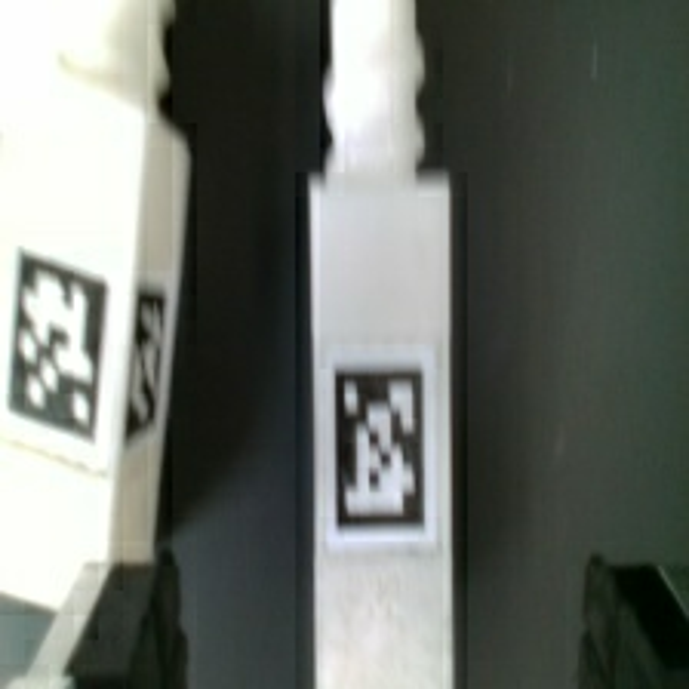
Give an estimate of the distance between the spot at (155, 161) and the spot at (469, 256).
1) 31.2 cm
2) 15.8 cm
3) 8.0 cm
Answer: 3
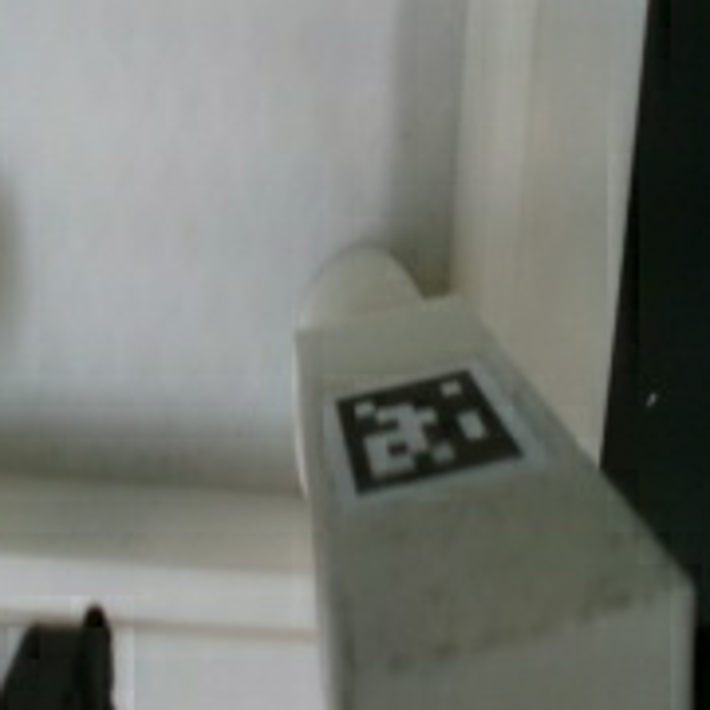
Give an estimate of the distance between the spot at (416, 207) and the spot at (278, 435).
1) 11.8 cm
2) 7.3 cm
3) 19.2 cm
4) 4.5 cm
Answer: 4
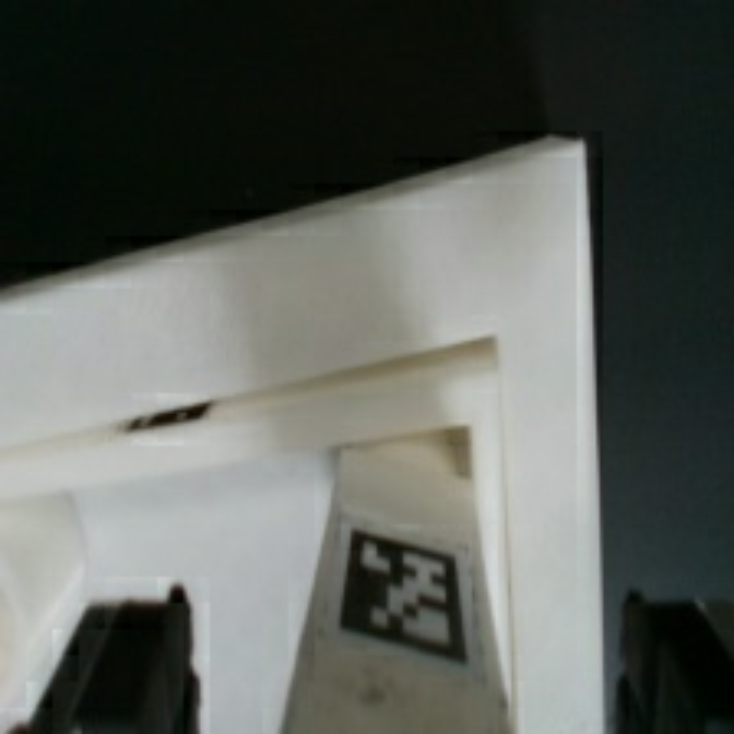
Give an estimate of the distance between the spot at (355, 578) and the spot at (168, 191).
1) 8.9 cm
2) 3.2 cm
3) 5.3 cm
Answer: 1
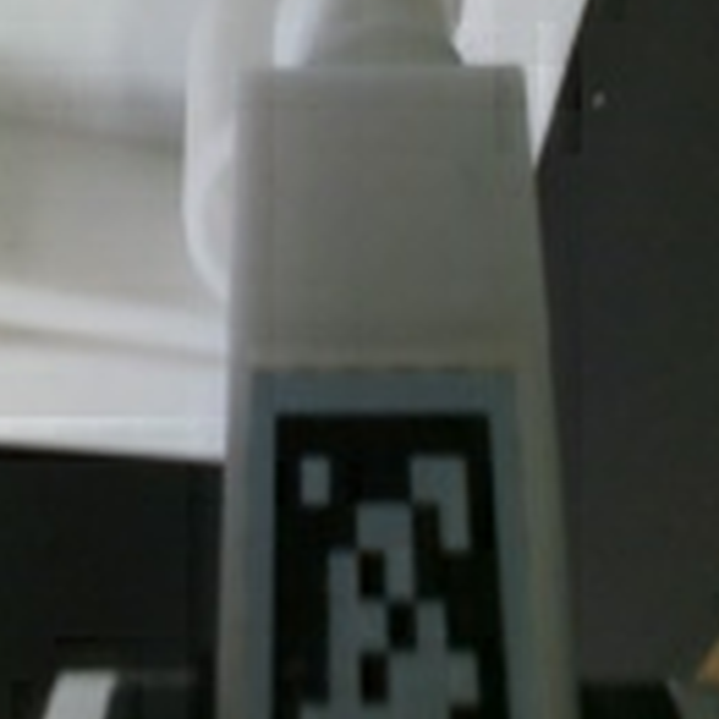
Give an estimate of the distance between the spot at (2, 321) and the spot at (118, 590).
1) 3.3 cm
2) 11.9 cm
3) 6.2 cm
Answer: 2
